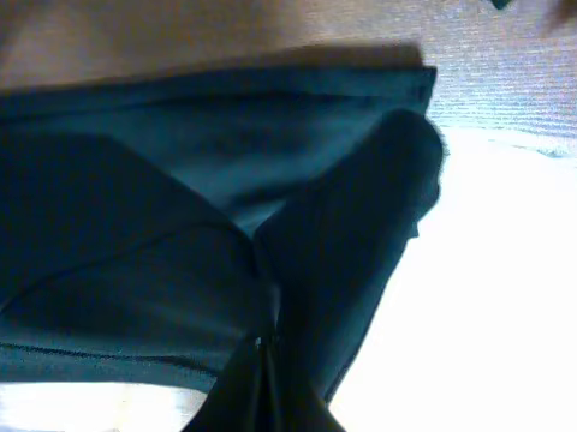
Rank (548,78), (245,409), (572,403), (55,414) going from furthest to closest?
1. (55,414)
2. (572,403)
3. (548,78)
4. (245,409)

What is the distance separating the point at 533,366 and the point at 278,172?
288 mm

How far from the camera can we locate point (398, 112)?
0.240 metres

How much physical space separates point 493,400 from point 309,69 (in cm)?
34.6

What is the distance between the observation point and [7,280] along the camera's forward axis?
0.695 ft

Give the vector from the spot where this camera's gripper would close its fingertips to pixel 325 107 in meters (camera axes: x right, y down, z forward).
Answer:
(0.029, -0.102, 0.149)

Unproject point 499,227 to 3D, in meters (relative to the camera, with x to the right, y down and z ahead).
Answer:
(0.151, 0.008, 0.288)

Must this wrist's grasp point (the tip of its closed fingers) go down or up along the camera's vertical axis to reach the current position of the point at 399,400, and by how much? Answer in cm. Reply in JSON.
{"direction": "down", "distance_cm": 14.2}

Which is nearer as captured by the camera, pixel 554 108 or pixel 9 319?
pixel 9 319

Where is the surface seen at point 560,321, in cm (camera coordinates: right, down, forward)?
(22.0, 8.5, 32.7)

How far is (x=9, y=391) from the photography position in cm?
39.4

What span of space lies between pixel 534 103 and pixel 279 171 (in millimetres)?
162

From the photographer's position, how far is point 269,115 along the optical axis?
0.247 meters

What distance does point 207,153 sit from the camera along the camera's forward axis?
0.259m

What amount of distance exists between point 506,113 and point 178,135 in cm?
20.8

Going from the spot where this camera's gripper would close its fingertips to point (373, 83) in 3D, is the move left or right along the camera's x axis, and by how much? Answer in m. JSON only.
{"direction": "right", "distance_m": 0.057}

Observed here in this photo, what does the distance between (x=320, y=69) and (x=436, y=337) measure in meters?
0.244

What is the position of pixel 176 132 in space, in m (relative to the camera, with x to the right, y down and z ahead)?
(-0.074, -0.055, 0.253)

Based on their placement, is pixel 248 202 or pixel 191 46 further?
pixel 248 202

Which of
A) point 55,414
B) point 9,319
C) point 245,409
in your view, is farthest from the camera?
point 55,414

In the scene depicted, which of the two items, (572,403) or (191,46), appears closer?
(191,46)

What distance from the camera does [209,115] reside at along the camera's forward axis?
0.813 feet

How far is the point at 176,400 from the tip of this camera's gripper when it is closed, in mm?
350

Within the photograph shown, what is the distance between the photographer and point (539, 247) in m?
0.295

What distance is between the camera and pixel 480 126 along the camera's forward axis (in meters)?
0.254

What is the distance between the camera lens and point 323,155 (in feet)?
0.851

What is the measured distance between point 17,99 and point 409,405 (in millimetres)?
418
